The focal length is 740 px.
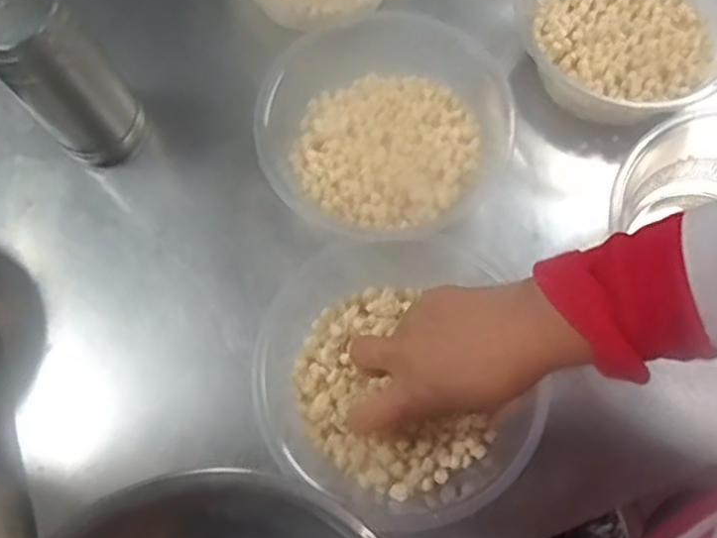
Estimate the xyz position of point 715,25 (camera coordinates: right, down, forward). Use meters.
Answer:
(0.283, -0.193, 0.562)

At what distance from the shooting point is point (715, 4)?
0.566 meters

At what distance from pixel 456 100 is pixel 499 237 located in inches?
4.08

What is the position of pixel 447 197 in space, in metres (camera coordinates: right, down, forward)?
(0.061, -0.048, 0.495)

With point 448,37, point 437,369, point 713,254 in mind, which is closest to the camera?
point 713,254

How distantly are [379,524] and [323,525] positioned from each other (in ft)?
0.463

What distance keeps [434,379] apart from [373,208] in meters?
0.155

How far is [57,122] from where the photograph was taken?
0.511m

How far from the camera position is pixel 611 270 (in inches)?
13.70

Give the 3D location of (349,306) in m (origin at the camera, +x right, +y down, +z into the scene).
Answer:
(-0.005, 0.024, 0.481)

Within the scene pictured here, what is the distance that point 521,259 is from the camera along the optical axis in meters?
0.530

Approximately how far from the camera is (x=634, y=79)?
523 mm

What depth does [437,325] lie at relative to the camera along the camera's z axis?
0.403 m

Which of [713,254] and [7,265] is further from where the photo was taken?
[7,265]

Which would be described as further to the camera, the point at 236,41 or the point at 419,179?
the point at 236,41

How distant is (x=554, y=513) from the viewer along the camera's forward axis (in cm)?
46.9

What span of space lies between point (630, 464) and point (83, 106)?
43.4 cm

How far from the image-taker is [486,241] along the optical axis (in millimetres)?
528

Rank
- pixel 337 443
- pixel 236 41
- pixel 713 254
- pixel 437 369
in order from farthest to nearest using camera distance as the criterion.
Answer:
pixel 236 41
pixel 337 443
pixel 437 369
pixel 713 254

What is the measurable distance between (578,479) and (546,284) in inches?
6.83

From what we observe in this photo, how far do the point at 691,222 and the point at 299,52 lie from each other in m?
0.310

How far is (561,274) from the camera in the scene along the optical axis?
363 mm

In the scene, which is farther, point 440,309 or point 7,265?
point 7,265
